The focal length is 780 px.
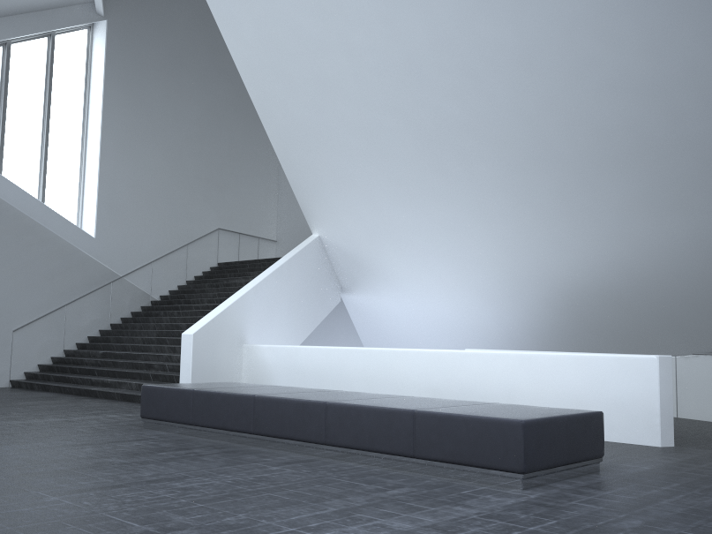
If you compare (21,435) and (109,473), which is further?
(21,435)

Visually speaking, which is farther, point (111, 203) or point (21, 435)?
point (111, 203)

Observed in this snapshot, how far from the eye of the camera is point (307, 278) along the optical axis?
59.4ft

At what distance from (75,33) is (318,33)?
34.3 ft

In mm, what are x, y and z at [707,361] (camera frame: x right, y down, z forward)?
(5811, 1560, 12995)

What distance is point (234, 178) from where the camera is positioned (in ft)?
84.3

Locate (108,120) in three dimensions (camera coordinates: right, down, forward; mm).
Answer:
(-6580, -3889, 20680)

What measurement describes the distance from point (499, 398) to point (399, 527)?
6.16 m

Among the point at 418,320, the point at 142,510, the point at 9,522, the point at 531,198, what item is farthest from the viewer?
the point at 418,320

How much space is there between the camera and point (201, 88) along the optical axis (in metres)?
24.3

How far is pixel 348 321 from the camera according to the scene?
989 inches

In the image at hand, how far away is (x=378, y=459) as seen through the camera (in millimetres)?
7545

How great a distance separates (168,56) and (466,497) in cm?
1962

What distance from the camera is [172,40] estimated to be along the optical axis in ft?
75.7

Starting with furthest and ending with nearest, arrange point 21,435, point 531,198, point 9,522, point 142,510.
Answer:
point 531,198 → point 21,435 → point 142,510 → point 9,522

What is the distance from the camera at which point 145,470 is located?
7052 mm

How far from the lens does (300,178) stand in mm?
17206

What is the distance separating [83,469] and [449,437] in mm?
3304

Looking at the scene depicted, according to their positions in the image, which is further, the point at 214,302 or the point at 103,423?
the point at 214,302

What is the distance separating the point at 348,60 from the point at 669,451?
7751mm

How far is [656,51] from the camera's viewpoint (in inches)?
363

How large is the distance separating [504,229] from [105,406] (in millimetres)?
7566

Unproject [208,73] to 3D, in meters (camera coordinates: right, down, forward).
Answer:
(-4.65, -6.10, 24.60)
